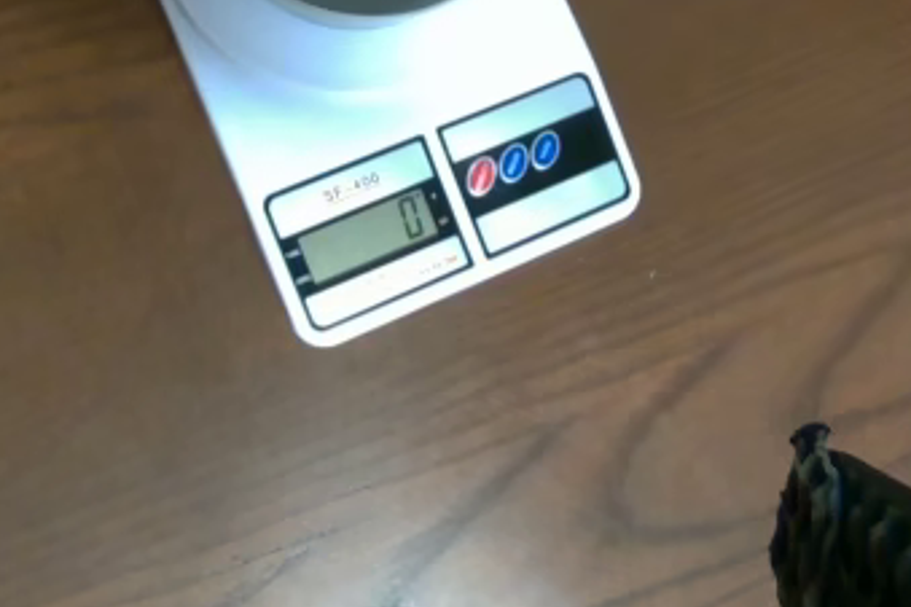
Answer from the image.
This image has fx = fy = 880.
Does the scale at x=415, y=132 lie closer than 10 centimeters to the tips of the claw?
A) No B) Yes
A
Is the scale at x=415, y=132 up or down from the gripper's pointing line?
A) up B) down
B
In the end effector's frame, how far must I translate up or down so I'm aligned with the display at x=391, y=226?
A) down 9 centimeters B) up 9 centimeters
A
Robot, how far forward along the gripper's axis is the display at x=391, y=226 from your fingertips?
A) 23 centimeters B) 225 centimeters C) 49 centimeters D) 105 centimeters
A
